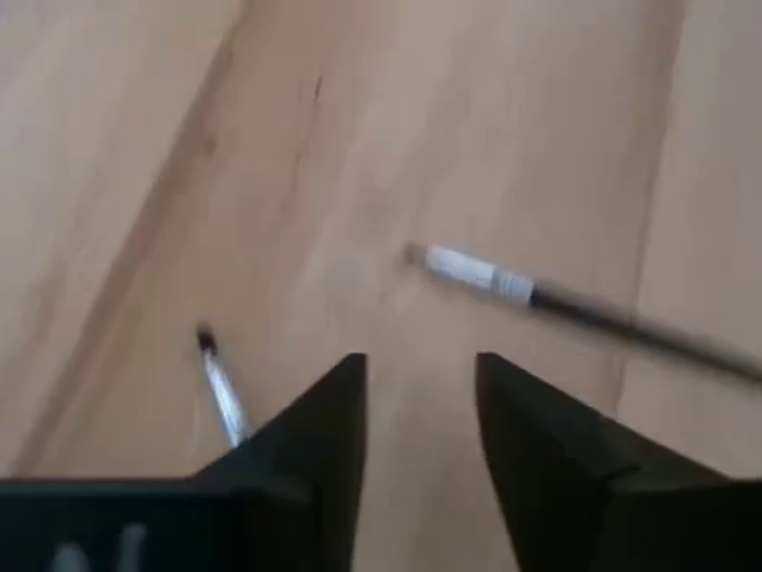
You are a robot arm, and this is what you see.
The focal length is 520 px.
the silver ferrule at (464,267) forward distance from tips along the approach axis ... 0.04 m
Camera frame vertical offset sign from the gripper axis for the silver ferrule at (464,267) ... Up
